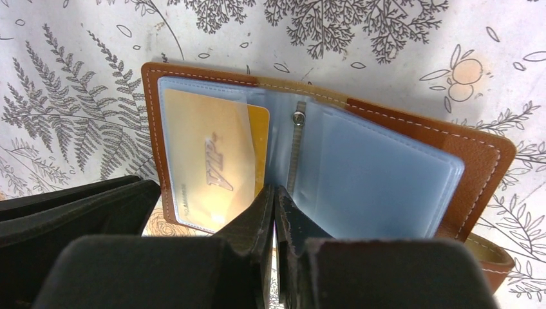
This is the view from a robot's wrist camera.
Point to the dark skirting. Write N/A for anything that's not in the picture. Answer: N/A
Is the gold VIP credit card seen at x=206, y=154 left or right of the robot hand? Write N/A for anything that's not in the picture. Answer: Left, judging by the image.
